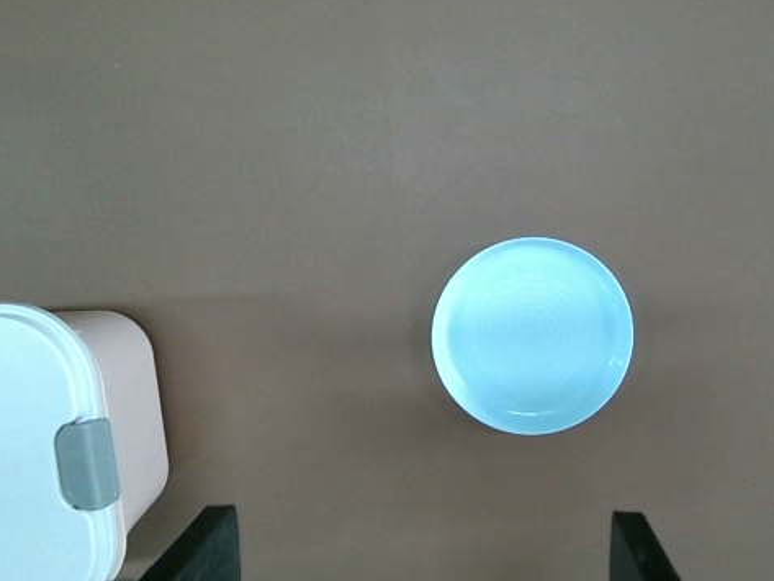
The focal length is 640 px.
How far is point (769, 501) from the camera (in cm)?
61.9
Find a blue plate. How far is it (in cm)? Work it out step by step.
Location: (531, 326)
Opposite edges: (432, 336), (632, 336)
Apparent span = 632 - 432 = 200 px
Actual span ~ 18.3 cm
Depth = focal length * actual span / apparent span = 640 * 18.3 / 200 = 58.6 cm
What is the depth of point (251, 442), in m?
0.610
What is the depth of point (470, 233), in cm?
58.3
